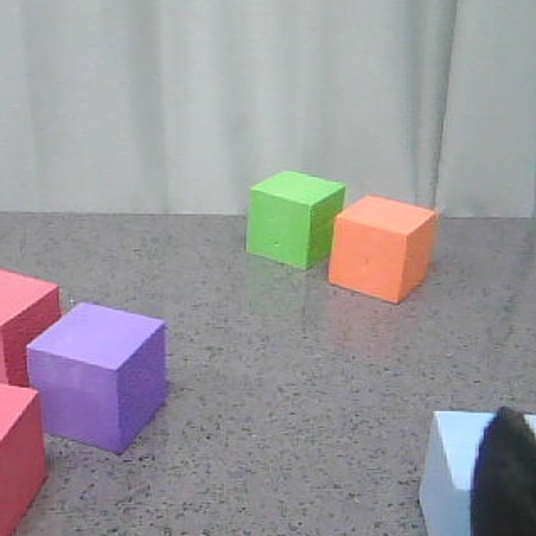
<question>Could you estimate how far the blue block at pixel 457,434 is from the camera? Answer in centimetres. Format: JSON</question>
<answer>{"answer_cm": 41.4}</answer>
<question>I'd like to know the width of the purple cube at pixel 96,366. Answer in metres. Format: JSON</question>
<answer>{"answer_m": 0.090}</answer>
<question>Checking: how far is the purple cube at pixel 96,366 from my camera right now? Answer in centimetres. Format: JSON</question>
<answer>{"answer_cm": 45.8}</answer>
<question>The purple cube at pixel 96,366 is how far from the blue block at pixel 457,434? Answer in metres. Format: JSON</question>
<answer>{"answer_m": 0.196}</answer>
